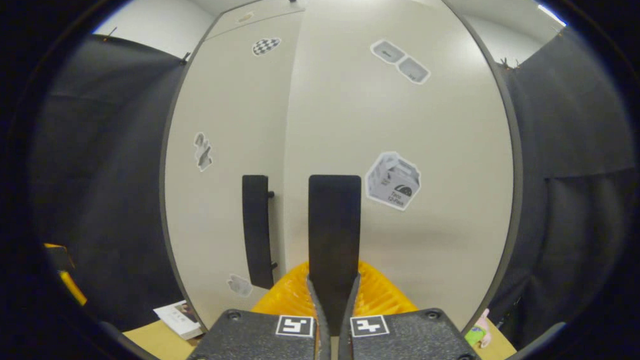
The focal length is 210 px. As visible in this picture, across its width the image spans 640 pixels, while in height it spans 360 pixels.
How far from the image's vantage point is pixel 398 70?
15.4 cm

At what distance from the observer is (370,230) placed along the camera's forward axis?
0.16 m

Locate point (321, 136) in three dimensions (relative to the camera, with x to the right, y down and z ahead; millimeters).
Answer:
(1, -43, 171)

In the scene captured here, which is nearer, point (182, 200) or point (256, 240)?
point (256, 240)

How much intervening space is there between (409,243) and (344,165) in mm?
95

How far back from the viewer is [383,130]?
0.16m

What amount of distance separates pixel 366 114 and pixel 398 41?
0.369 feet

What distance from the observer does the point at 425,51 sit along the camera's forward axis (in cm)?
15.1

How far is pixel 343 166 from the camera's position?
0.547 ft

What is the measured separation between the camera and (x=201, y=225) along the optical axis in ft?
0.70

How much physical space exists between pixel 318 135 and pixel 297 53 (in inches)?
4.42

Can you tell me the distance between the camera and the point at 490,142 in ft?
0.46

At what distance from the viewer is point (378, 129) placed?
0.16 meters

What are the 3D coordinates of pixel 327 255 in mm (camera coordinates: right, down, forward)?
(4, 53, 117)

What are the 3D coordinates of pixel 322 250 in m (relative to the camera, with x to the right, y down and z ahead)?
(0.001, 0.049, 0.117)

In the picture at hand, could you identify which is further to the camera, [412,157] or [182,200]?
[182,200]

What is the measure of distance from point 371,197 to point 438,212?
0.06 meters

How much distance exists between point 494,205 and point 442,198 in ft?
0.20

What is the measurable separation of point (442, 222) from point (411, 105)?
0.12 metres

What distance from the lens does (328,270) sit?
4.57 inches
